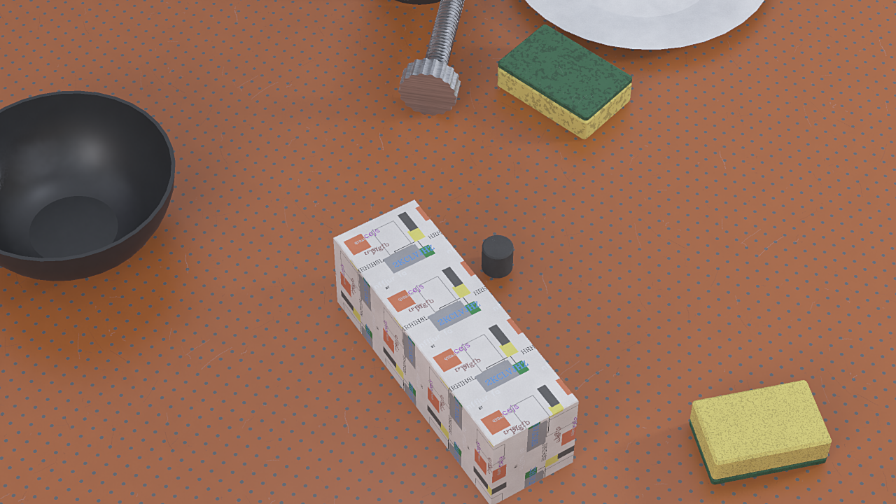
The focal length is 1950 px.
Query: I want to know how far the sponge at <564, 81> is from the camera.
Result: 5.2 ft
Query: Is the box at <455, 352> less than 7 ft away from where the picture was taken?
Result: Yes
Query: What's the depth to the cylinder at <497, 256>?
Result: 4.8 ft
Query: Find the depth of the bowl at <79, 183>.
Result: 5.1 ft
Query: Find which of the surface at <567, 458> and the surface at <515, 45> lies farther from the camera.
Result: The surface at <515, 45>
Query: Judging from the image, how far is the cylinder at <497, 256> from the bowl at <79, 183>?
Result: 1.1 ft
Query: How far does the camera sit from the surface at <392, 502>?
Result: 4.5 ft
